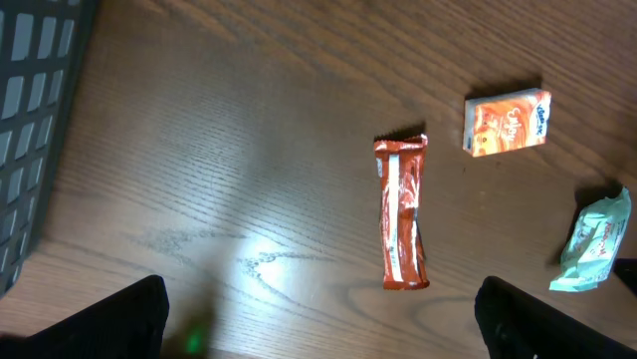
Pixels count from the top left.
Question: Relative to where the hand is now, is the orange packet at [508, 118] left or right?
Answer: For the orange packet at [508, 118], it's right.

Question: how much further does the gripper need to advance to be level with the orange packet at [508, 118]
Answer: Roughly 221 millimetres.

